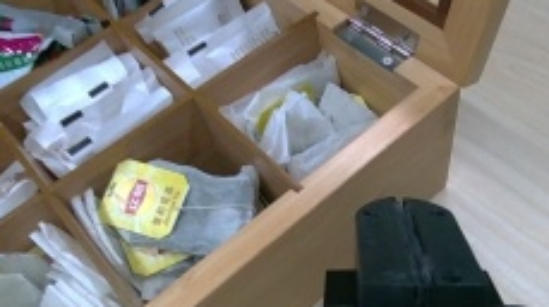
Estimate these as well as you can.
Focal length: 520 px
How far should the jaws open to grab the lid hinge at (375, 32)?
18 mm
